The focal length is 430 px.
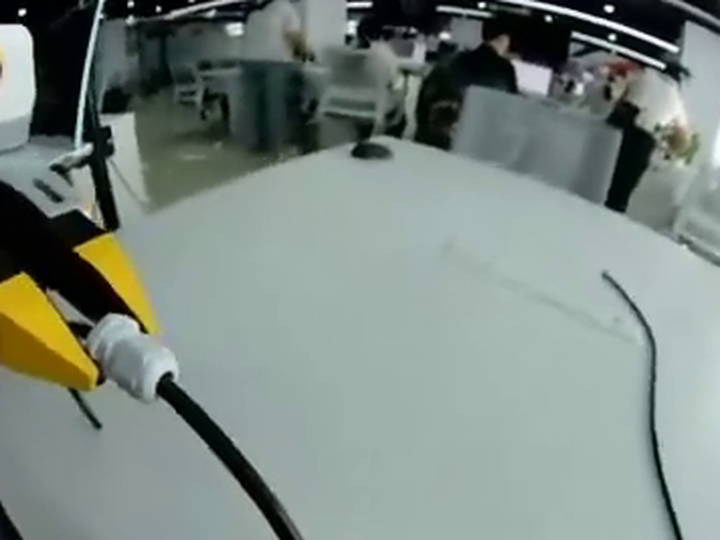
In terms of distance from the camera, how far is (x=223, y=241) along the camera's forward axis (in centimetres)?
58.4

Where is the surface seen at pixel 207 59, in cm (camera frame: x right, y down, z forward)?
(-180.9, -277.3, 473.4)

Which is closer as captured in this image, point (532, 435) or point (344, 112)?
point (532, 435)

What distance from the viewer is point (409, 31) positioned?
3127mm

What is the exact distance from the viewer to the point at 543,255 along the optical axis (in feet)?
2.128

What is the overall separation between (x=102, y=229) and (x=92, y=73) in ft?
1.751

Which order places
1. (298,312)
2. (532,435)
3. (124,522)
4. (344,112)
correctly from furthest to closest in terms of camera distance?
1. (344,112)
2. (298,312)
3. (532,435)
4. (124,522)

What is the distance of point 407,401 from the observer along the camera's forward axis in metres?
0.352

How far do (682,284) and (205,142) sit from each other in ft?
13.349

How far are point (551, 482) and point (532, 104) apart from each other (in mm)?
1032

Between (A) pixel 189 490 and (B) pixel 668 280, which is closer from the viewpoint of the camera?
(A) pixel 189 490

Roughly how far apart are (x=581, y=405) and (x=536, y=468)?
0.338 feet

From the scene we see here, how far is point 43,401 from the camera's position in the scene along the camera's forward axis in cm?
30.4

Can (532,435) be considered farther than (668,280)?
No

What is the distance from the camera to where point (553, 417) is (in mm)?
350

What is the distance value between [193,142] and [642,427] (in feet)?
14.080

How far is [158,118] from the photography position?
4.692 m

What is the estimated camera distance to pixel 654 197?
2550mm

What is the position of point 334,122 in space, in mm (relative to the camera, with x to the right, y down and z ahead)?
(-181, -1201, 3310)

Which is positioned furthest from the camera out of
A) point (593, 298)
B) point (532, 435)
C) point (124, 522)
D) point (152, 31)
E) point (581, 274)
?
point (152, 31)

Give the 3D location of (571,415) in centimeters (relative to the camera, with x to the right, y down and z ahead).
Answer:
(20.3, 12.6, 35.3)

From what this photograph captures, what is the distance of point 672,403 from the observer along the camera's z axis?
1.245ft

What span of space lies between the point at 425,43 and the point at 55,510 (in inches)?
147.75
